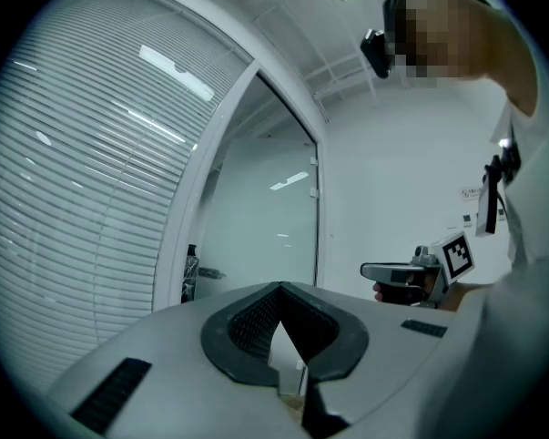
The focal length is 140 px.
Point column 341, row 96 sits 1.47 meters from the camera.
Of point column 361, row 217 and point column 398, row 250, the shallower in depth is point column 398, row 250.
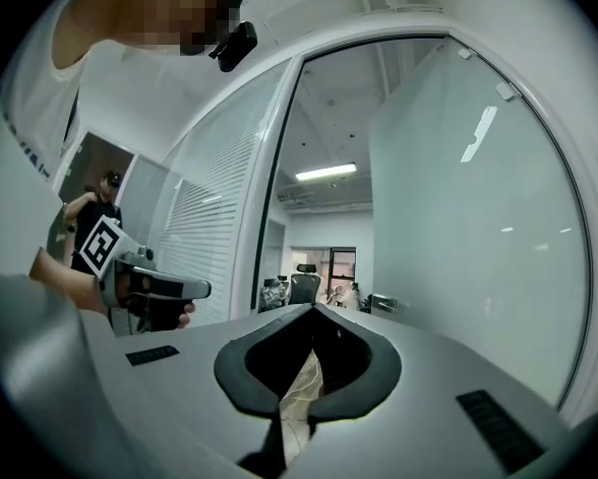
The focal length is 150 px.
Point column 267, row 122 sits 0.49 meters from the camera.
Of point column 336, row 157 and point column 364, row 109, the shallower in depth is point column 364, row 109.
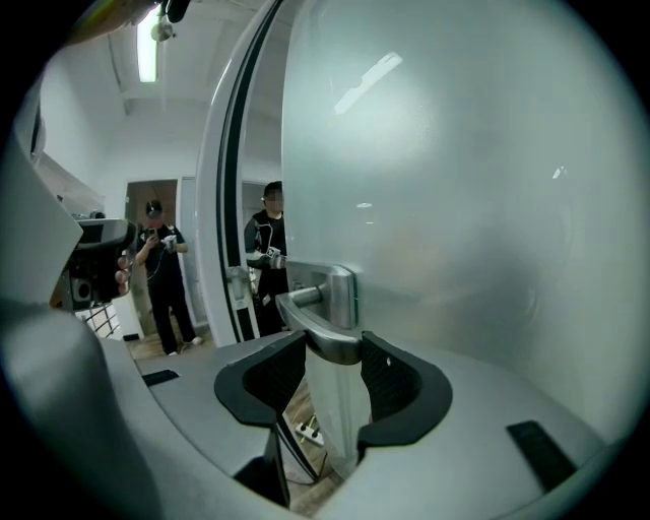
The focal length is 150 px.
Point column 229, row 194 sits 0.21 meters from the camera.
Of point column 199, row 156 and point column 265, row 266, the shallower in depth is point column 199, row 156.
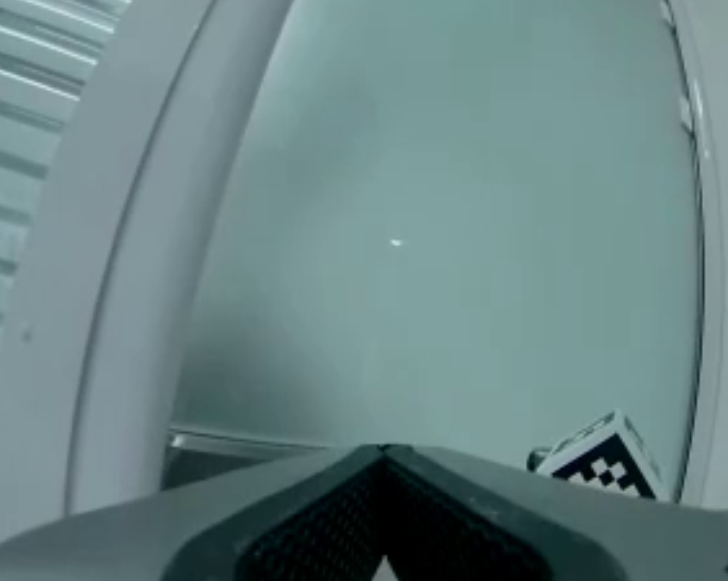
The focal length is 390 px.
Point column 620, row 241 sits 0.49 meters from the camera.
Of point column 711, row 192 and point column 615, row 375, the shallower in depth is point column 615, row 375.
